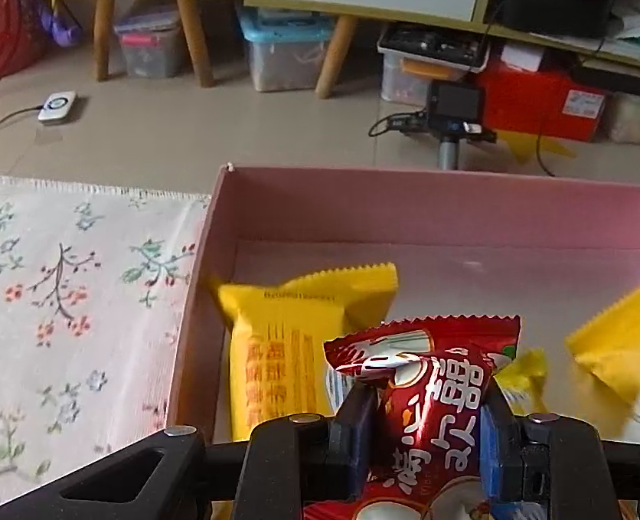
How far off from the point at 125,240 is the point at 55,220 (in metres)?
0.047

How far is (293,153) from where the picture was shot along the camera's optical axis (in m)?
0.903

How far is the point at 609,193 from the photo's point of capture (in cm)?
26.1

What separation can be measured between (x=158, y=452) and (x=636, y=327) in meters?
0.196

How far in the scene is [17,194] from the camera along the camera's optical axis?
0.301 meters

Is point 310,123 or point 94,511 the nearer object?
point 94,511

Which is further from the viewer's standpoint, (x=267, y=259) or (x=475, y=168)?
(x=475, y=168)

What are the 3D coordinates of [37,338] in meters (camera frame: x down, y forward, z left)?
(0.034, 0.236, 0.130)

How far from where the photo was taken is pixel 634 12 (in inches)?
32.55

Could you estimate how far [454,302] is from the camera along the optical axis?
25.9cm

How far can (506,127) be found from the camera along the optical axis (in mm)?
978

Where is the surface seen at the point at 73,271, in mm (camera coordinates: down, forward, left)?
(6, 264, 123)

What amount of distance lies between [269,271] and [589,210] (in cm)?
16.2

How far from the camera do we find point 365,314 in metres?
0.208

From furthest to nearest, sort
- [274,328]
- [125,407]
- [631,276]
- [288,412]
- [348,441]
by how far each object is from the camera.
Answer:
[631,276], [125,407], [274,328], [288,412], [348,441]

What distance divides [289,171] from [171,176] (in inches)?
25.00

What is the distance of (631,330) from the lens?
0.686ft

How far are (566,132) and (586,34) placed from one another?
0.669ft

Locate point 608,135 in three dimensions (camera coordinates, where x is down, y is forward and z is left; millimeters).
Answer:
(-246, 996, -556)

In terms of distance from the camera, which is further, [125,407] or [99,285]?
[99,285]

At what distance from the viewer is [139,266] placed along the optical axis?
269mm

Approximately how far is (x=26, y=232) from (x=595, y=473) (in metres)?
0.291

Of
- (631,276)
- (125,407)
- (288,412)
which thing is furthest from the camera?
(631,276)
